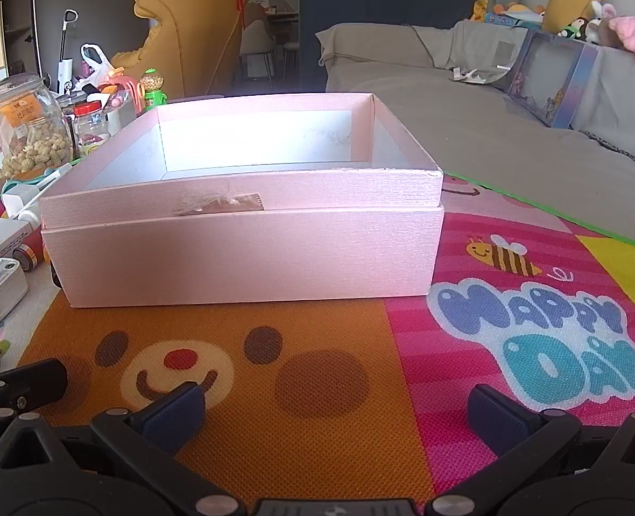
Depth reading at the spot at (431, 45) (cm)? -> 178.2
Please report the distance between the lens and the spot at (610, 282). Measure in cm. -> 24.3
Of the spot at (225, 11) and the spot at (235, 301), which has the smaller depth? -> spot at (235, 301)
The spot at (198, 374) is how far from the camera (cm)? -> 16.4
